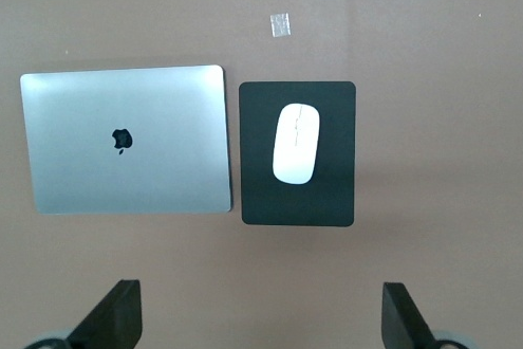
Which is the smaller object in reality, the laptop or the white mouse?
white mouse

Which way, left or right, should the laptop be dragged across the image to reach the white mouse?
right

